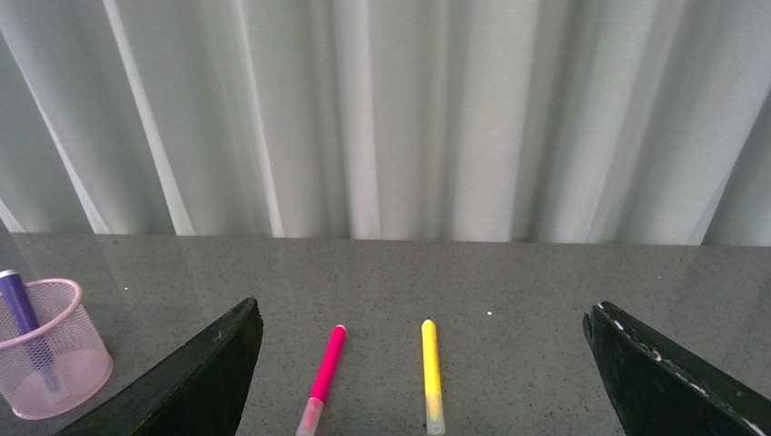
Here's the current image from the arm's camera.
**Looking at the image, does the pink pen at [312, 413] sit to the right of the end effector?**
no

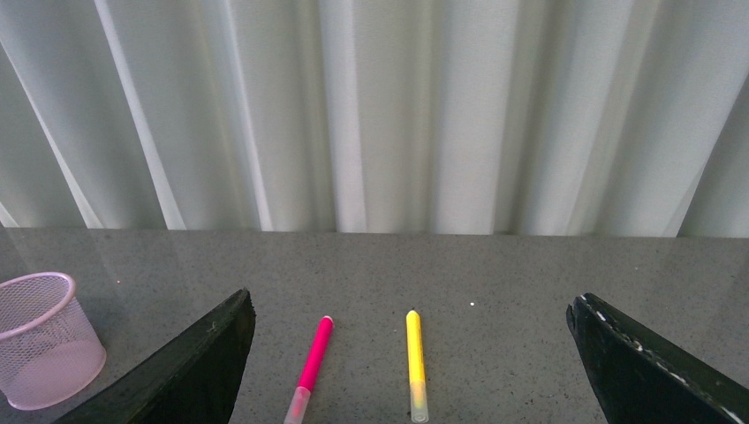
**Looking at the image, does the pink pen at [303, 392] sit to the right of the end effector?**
no

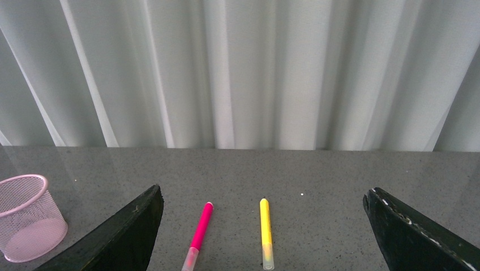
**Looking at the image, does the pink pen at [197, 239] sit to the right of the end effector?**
no

